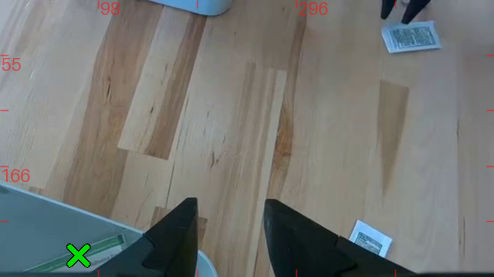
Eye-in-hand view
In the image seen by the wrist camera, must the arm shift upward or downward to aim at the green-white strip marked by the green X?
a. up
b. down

b

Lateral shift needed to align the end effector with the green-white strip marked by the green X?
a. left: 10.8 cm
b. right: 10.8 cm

a

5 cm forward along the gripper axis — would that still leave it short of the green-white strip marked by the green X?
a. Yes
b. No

a

